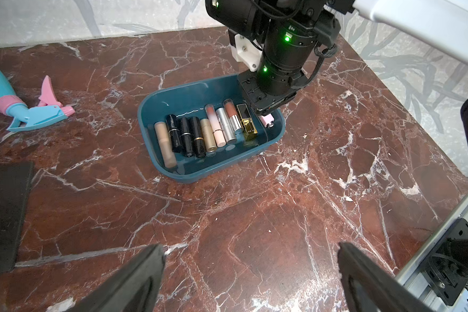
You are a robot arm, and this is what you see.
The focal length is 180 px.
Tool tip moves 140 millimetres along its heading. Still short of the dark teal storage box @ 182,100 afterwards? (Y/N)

Y

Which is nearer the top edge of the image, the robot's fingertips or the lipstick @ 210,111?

the lipstick @ 210,111

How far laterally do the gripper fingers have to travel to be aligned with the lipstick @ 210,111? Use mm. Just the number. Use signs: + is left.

+81

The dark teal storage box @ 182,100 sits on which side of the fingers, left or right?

left

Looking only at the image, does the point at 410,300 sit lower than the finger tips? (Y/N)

Y

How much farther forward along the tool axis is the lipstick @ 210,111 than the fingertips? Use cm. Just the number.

31.2

